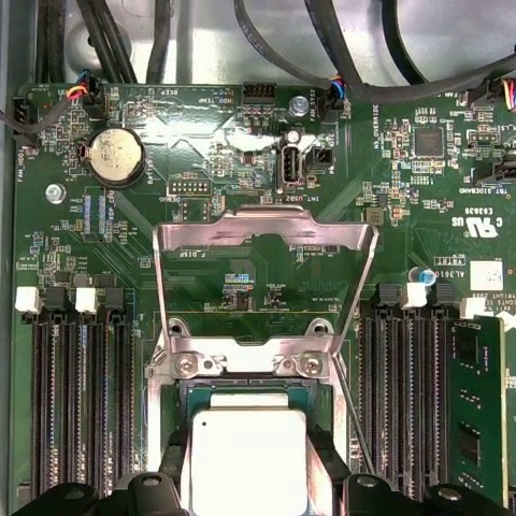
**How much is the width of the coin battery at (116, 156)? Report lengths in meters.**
approximately 0.022 m

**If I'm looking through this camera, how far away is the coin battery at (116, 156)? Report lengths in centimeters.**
approximately 16.0 cm

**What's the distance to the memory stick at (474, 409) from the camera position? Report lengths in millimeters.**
approximately 144 mm

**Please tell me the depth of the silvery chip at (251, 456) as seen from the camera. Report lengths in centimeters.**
approximately 14.4 cm

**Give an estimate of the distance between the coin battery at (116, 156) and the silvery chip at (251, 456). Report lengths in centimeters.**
approximately 11.8 cm

